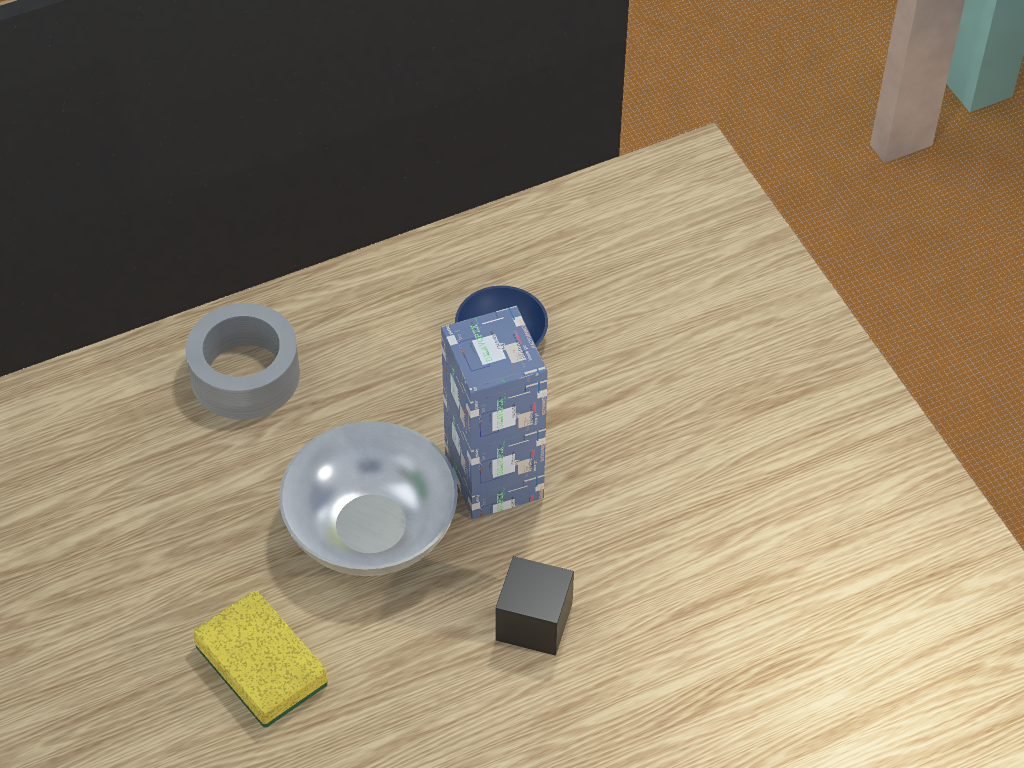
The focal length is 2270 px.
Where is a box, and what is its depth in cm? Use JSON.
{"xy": [494, 411], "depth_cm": 205.0}
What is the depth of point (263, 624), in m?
2.08
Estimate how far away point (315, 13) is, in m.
2.42
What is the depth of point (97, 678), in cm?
207.3
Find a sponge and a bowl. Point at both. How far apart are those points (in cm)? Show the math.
Sponge: pixel (260, 658), depth ~ 205.4 cm
Bowl: pixel (368, 497), depth ~ 218.8 cm
Gap across the image ~ 16.5 cm
Depth gap = 218.8 - 205.4 = 13.4 cm
Total distance = sqrt(gap across the image**2 + depth gap**2) = sqrt(16.5**2 + 13.4**2) = 21.3 cm
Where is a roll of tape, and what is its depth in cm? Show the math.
Location: (236, 333)
Edge pixels: (235, 304), (250, 418)
Size in pixels = sqrt((250 - 235)**2 + (418 - 304)**2) = 115 px
Actual size ~ 11.8 cm
Depth = focal length * actual size / size in pixels = 2270 * 11.8 / 115 = 232.9 cm
